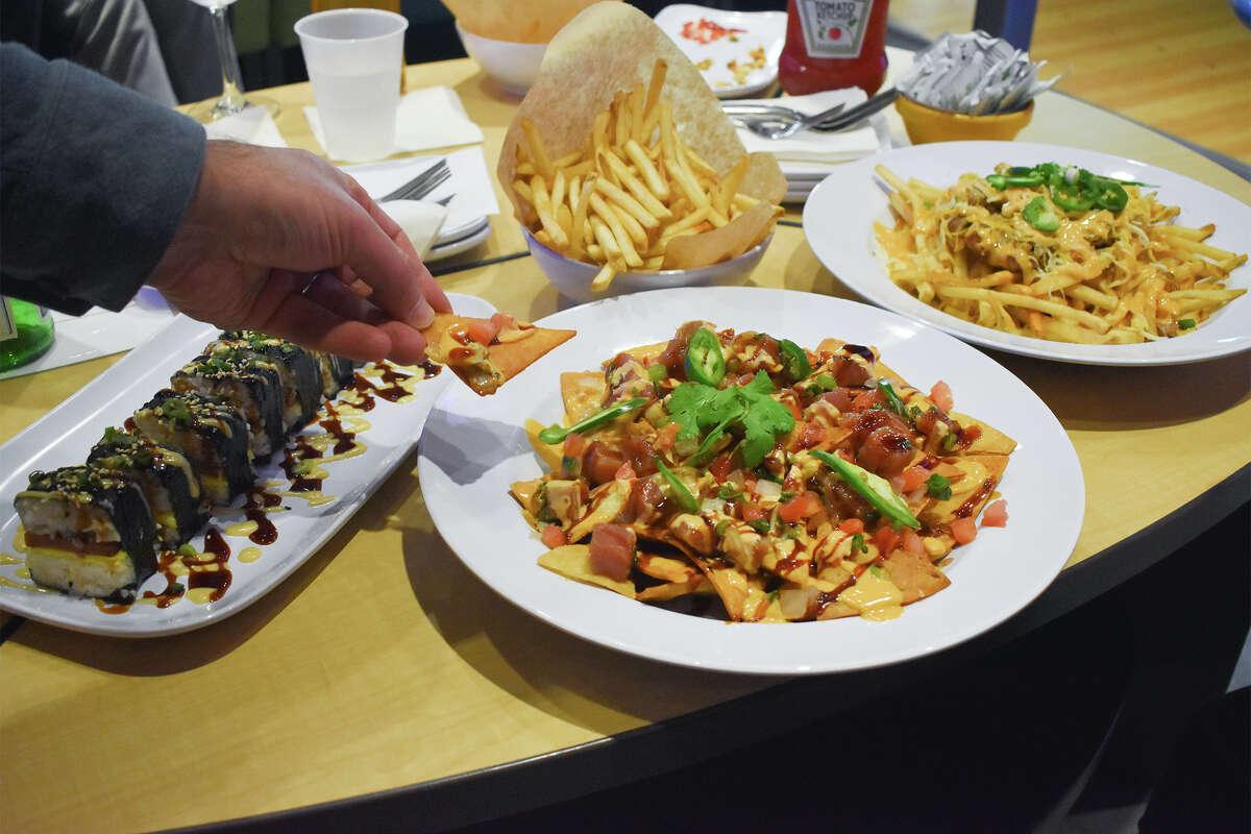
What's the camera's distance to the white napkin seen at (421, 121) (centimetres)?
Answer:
105.3
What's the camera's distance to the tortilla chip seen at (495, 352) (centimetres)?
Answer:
64.4
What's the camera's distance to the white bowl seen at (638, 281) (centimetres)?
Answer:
74.9
